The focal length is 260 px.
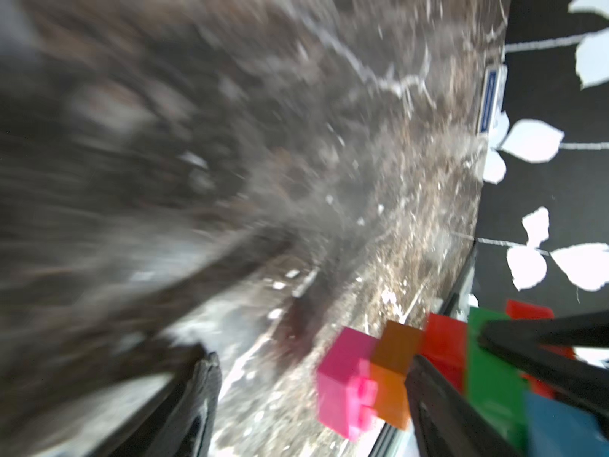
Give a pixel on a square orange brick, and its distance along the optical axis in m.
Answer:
(396, 352), 0.123 m

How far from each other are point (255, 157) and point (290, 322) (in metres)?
0.08

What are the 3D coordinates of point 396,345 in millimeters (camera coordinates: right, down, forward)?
(45, 54, 127)

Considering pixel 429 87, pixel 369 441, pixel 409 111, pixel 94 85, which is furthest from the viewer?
pixel 369 441

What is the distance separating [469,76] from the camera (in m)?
0.31

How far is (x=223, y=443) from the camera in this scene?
11.5cm

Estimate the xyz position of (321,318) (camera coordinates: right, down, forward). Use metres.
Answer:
(0.010, 0.051, 0.156)

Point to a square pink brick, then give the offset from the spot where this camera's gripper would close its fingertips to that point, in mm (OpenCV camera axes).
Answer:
[344,379], offset (16, 14, 17)

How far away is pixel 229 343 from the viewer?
0.348 feet

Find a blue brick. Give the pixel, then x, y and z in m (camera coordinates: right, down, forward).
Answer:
(558, 427), at (0.086, 0.063, 0.087)

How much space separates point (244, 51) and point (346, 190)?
8.7cm

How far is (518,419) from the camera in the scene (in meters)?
0.09

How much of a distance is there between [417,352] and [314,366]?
65 mm

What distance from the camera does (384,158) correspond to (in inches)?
7.01

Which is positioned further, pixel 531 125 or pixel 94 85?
pixel 531 125

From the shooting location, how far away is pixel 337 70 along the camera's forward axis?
0.12m

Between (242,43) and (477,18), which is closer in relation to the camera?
(242,43)

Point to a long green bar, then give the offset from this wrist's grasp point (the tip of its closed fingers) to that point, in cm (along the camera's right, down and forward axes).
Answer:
[491, 373], offset (7.7, 0.9, 1.1)

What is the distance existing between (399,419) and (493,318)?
0.232 feet

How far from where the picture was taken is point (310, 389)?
161 mm

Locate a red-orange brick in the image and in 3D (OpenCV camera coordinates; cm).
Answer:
(445, 348), at (6.6, 5.2, 12.0)

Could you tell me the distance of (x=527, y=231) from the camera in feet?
1.90
